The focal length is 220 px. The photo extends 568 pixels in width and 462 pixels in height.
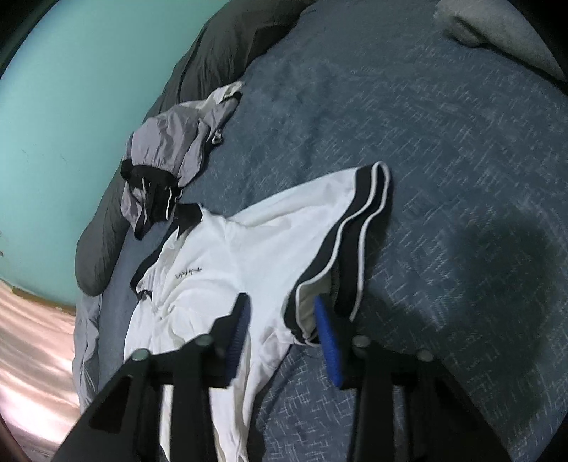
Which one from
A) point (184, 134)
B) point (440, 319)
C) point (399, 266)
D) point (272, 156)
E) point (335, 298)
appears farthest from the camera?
point (184, 134)

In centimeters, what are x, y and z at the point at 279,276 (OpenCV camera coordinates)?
(-0.3, 2.8, 18.4)

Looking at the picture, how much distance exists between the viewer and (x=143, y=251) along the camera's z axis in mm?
568

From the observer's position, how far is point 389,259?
0.447 ft

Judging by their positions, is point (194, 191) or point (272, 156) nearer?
point (272, 156)

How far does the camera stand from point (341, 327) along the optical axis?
0.282ft

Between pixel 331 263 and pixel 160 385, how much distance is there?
116 mm

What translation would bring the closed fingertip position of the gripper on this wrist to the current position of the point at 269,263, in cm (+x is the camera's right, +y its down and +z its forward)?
(-1.3, -1.9, 6.7)

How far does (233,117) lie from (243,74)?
312 mm

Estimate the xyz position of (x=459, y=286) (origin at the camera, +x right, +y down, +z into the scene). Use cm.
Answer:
(10.5, 2.5, 9.6)

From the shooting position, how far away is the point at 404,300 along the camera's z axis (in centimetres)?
12.0

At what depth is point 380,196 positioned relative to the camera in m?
0.144

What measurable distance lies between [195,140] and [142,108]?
65.2 cm

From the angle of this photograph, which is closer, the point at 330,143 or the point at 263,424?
the point at 263,424

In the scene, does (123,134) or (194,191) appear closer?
(194,191)

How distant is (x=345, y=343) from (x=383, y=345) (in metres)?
0.065

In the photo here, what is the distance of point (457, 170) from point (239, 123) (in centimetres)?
40.8

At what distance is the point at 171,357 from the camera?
69mm

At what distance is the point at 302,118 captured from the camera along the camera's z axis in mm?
254

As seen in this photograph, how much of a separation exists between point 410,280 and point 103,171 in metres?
1.354

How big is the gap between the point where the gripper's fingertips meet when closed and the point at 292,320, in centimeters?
1.2

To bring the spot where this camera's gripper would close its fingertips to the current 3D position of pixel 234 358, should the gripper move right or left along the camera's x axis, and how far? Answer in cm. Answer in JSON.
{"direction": "left", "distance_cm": 2.1}

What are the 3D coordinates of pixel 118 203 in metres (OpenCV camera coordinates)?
(-0.707, -0.172, 0.730)

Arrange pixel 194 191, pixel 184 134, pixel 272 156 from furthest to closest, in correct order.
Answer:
1. pixel 184 134
2. pixel 194 191
3. pixel 272 156

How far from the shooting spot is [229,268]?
22.7cm

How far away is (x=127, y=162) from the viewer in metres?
0.538

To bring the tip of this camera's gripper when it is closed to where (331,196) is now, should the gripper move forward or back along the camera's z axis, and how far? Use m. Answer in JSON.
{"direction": "forward", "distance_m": 0.049}
